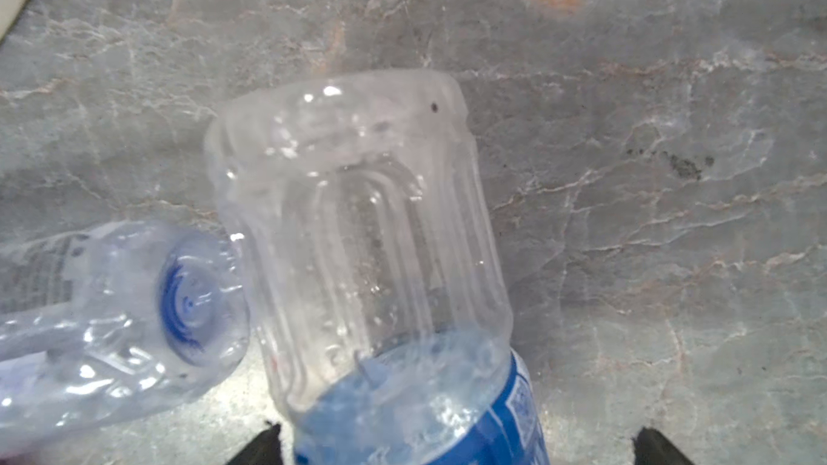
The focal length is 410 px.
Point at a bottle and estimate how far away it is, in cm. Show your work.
Position in the image: (28, 341)
Edges: (25, 242), (66, 432)
Size in pixels = sqrt((66 - 25)^2 + (432 - 242)^2) = 194 px
True size ≈ 4.5 cm
Distance from the camera = focal length * true size / size in pixels = 410 * 4.5 / 194 = 9.5 cm
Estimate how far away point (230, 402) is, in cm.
15.0
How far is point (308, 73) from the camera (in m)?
0.134
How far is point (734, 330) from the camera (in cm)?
13.9
